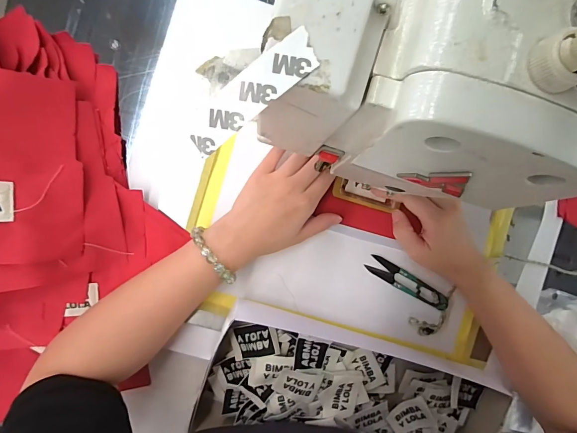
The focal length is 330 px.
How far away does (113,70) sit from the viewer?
13.71 inches

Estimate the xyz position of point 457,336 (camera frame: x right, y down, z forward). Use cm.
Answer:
(20.2, 14.4, 39.8)

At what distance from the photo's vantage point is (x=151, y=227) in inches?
13.89

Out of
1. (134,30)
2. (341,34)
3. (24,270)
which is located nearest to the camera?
(341,34)

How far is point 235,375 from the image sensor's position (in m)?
0.362

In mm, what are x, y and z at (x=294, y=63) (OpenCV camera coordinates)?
(2, -56, 122)

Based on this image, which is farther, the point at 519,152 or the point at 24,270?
the point at 24,270

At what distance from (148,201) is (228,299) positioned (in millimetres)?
135

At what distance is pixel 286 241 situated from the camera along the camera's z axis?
336 mm

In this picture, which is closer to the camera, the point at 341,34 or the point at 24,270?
the point at 341,34

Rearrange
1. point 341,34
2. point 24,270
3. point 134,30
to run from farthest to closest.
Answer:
point 134,30
point 24,270
point 341,34

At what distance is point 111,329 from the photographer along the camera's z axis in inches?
11.71

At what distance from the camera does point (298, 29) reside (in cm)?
12.1

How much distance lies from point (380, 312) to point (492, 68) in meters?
0.311

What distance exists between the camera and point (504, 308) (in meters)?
0.348

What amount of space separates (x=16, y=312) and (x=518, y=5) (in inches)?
16.87

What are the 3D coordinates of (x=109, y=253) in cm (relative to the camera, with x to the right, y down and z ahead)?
(-18.1, 3.7, 33.9)

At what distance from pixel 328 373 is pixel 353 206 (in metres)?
0.182

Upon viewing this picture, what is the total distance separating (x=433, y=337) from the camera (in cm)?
39.1

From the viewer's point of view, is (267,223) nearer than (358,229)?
Yes

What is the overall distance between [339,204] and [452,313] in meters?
0.189

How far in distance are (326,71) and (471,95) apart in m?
0.053

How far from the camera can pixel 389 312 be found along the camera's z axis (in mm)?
383
